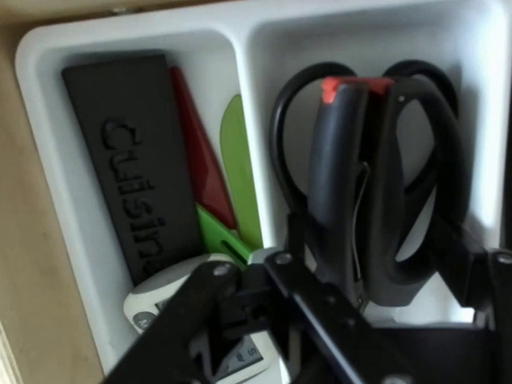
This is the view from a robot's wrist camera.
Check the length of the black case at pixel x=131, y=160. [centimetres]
10.4
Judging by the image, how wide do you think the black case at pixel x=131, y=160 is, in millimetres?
44
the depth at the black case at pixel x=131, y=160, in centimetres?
18.6
